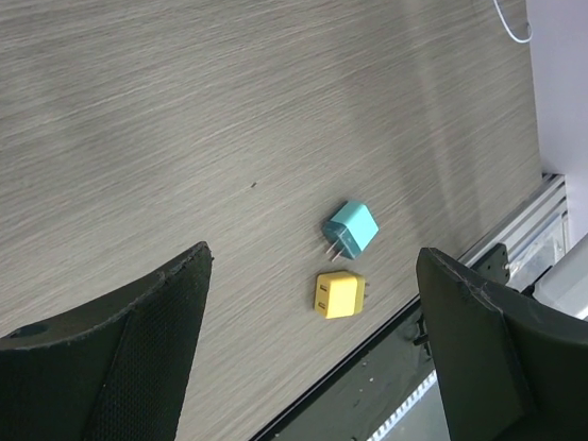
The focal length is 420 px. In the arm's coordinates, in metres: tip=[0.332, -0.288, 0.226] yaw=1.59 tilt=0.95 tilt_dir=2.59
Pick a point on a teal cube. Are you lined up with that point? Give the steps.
Teal cube: at (352, 230)
Going straight down, the gripper lands at: (153, 195)
Offset right in the picture ≈ 0.177 m
Offset up in the picture ≈ -0.044 m
Picture right, in the arm's axes = (cos(yaw), sin(yaw)) = (cos(1.59), sin(1.59)) = (-0.019, 1.000)
Picture up, in the arm's axes = (-sin(yaw), cos(yaw)) = (-1.000, -0.019)
Move = offset right × picture right + offset up × picture up = 0.177 × (-0.019, 1.000) + (-0.044) × (-1.000, -0.019) = (0.041, 0.178) m
Target = tip + move = (0.332, -0.288) + (0.041, 0.178) = (0.373, -0.110) m
Distance to move = √(0.041² + 0.178²) = 0.183 m
Lined up (within 0.02 m)? 0.183 ≥ 0.02, so no
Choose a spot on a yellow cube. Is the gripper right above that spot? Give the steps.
Yellow cube: at (338, 295)
Going straight down, the gripper lands at: (153, 195)
Offset right in the picture ≈ 0.163 m
Offset up in the picture ≈ -0.109 m
Picture right, in the arm's axes = (cos(yaw), sin(yaw)) = (cos(1.59), sin(1.59)) = (-0.019, 1.000)
Picture up, in the arm's axes = (-sin(yaw), cos(yaw)) = (-1.000, -0.019)
Move = offset right × picture right + offset up × picture up = 0.163 × (-0.019, 1.000) + (-0.109) × (-1.000, -0.019) = (0.106, 0.165) m
Target = tip + move = (0.332, -0.288) + (0.106, 0.165) = (0.438, -0.123) m
Distance to move = √(0.106² + 0.165²) = 0.196 m
Lined up (within 0.02 m)? 0.196 ≥ 0.02, so no
